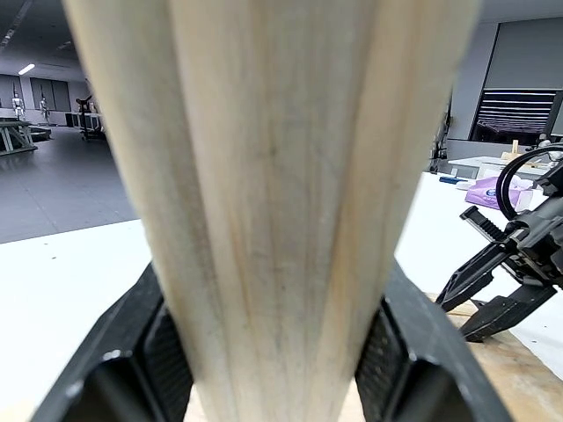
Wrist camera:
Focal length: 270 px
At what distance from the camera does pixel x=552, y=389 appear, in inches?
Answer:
7
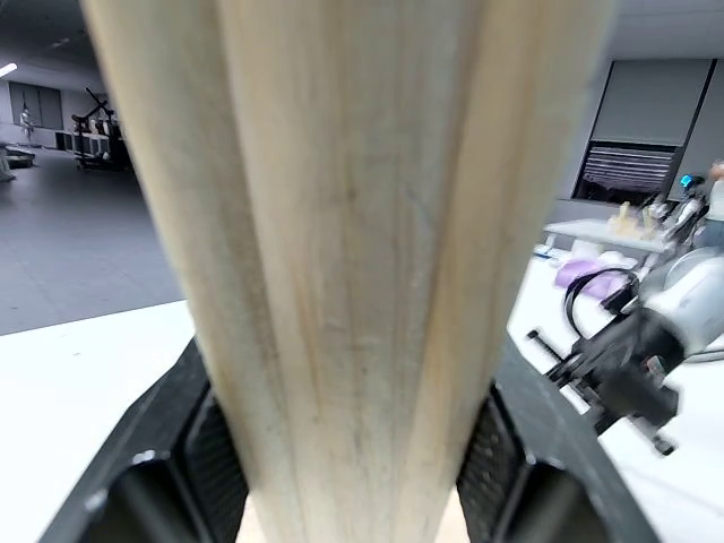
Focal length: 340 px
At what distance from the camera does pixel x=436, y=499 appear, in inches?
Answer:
3
